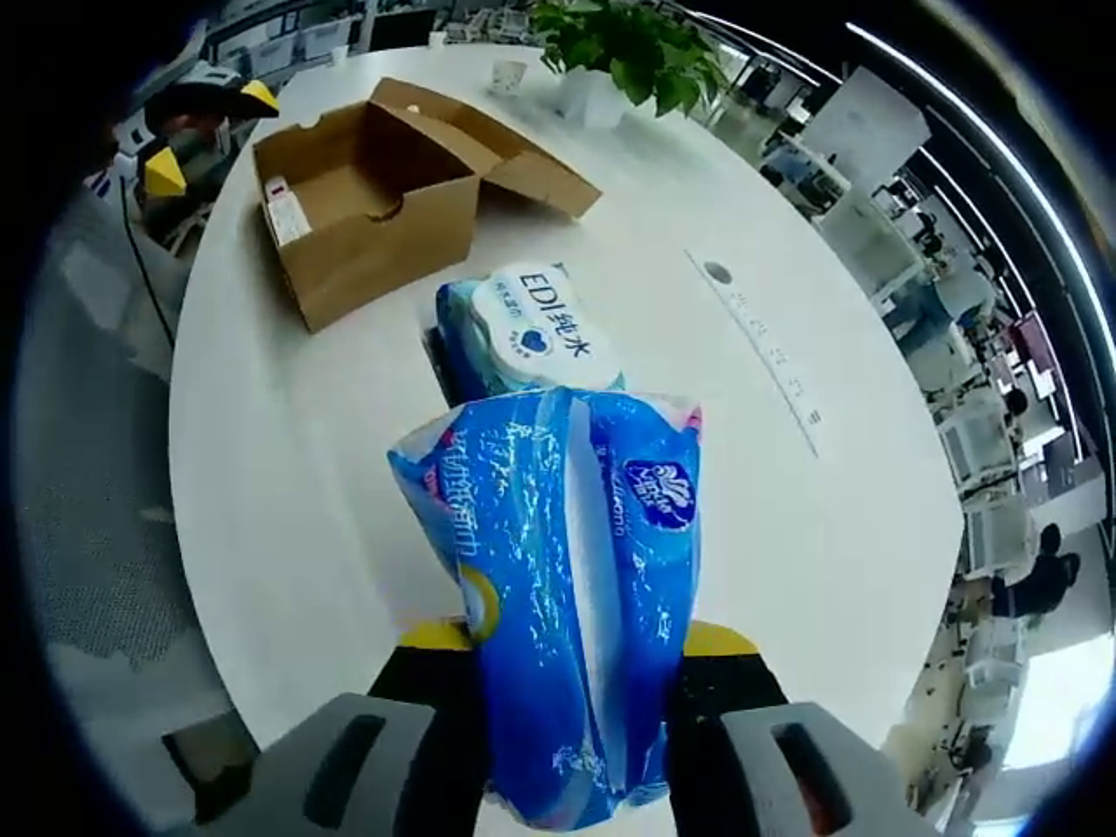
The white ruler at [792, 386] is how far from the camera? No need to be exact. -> I'd estimate 15 inches.
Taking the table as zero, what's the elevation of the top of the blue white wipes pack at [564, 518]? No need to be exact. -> It reaches 6 inches.
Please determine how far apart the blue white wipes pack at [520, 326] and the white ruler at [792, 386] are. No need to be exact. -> 13 inches or so.
